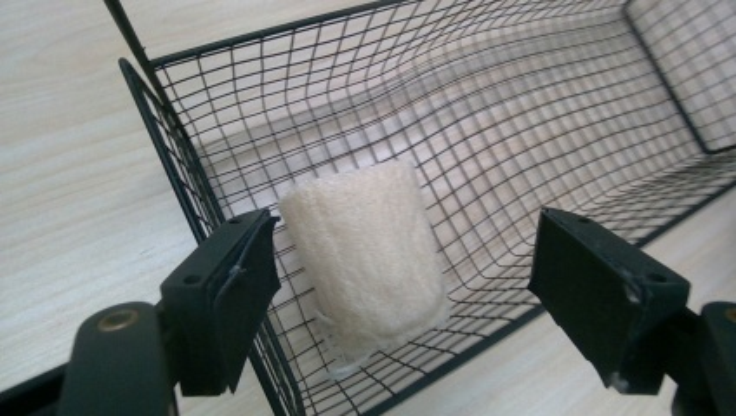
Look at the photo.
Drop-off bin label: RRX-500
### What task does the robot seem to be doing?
Picking or placing a soft item in a basket

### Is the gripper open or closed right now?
The gripper is open.

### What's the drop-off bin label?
The drop-off bin label is RRX-500.

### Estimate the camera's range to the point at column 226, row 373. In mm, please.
It's roughly 70 millimeters from the lens.

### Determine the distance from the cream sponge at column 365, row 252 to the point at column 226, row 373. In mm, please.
Just about 85 millimeters.

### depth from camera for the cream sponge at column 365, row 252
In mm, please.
Its depth is about 150 millimeters.

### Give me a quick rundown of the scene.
A black wire mesh basket sits on a pale wood-grain surface. A cream-coloured, fuzzy, roughly rectangular item lies inside it towards one end. Two dark gripper fingers reach in from the left and right edges of the view.

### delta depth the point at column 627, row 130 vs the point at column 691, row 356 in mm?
Roughly 224 millimeters farther from the camera.

